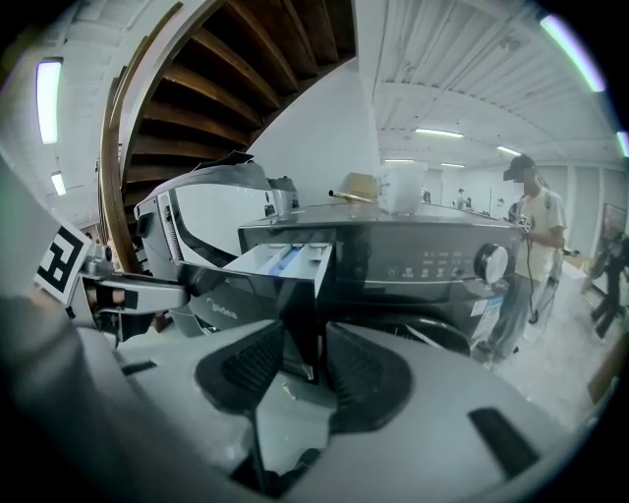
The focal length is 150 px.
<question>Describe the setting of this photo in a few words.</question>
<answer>A large white indoor room with a staircase</answer>
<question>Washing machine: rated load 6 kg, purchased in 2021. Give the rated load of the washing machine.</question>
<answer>6 kg</answer>
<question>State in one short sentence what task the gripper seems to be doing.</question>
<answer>The gripper seems to be opening or closing the detergent drawer of a washing machine.</answer>
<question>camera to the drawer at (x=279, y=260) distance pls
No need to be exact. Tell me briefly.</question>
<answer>Approximately 210 mm.</answer>
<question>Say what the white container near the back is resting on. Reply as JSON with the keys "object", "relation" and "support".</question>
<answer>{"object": "white container", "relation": "on", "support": "washing machine"}</answer>
